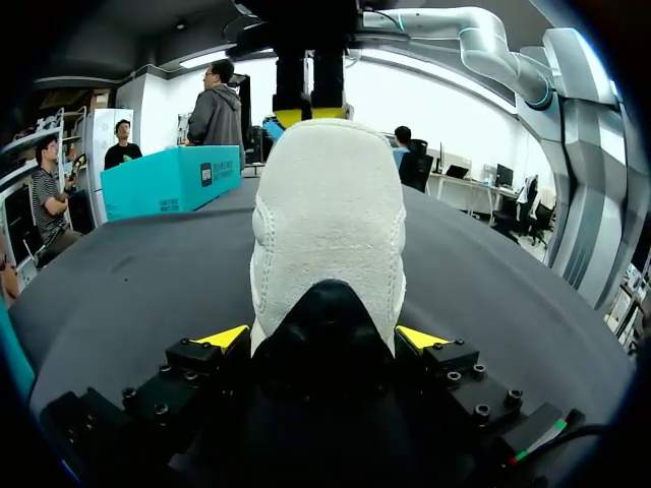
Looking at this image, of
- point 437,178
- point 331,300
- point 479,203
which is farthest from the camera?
point 479,203

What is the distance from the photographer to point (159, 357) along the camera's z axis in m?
0.095

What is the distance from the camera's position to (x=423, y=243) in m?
0.279

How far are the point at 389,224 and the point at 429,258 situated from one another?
193 millimetres

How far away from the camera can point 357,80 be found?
2.422m

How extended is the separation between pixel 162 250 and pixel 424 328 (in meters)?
0.306

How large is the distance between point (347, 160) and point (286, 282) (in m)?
0.050

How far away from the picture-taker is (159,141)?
7.990 ft

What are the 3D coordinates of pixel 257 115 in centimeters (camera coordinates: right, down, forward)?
(-94.5, -191.1, 253.9)

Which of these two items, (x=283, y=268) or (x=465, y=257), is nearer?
(x=283, y=268)

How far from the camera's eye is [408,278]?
19.9 centimetres

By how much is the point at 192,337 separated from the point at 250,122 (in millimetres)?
2459

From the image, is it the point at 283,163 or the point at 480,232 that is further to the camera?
the point at 480,232

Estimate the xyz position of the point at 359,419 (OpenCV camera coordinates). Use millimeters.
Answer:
(17, 83, 79)

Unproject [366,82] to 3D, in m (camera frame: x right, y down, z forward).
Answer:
(0.633, -2.466, 2.440)

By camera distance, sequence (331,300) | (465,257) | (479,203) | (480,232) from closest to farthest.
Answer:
1. (331,300)
2. (465,257)
3. (480,232)
4. (479,203)

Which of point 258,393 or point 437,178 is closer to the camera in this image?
point 258,393

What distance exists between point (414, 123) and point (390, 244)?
11.772ft

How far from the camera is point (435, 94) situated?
249.1cm

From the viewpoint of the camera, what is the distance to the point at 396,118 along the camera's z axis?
8.875 feet

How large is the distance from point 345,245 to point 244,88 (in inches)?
102.30

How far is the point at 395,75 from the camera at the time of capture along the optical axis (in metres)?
2.377

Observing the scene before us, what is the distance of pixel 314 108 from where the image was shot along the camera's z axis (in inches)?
4.51
